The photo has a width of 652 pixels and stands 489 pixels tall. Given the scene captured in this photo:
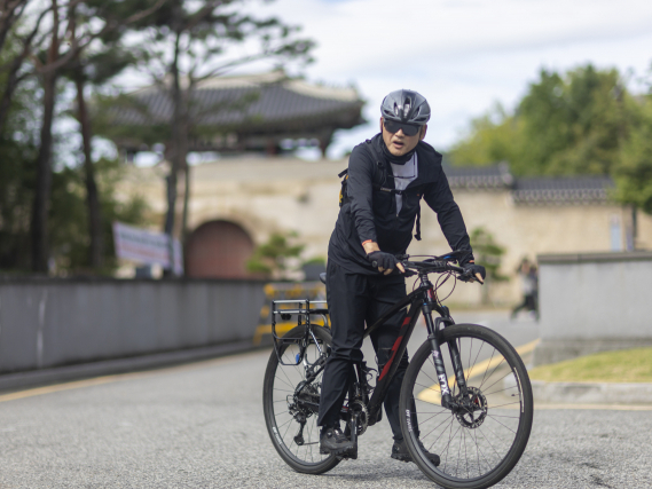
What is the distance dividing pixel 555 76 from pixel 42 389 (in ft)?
147

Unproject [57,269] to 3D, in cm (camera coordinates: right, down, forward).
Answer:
(-776, 73, 2386)

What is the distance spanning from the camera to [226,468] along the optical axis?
4380 millimetres

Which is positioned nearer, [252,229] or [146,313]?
[146,313]

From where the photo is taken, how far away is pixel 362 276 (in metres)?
3.94

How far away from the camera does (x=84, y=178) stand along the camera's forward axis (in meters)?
19.6

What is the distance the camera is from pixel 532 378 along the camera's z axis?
738 cm

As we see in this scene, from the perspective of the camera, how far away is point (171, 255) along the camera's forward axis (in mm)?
17641

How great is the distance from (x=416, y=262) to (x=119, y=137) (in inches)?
975

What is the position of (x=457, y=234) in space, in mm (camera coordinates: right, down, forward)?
(617, -48, 3888)

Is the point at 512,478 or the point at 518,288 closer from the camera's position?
the point at 512,478

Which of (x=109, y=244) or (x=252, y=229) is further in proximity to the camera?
(x=252, y=229)

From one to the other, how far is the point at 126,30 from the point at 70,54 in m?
4.66

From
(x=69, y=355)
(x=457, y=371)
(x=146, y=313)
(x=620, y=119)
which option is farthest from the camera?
(x=620, y=119)

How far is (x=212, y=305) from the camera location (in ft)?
51.7

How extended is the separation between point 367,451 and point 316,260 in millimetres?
22363

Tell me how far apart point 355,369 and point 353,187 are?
912mm

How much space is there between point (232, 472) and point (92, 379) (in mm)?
6723

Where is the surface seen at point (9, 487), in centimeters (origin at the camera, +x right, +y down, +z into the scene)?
(-154, 118, 400)

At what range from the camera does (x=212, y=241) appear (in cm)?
3777

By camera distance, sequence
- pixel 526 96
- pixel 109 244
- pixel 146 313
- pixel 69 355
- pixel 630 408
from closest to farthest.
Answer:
pixel 630 408 < pixel 69 355 < pixel 146 313 < pixel 109 244 < pixel 526 96

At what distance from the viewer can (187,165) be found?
96.1 feet

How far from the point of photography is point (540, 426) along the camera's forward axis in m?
5.53
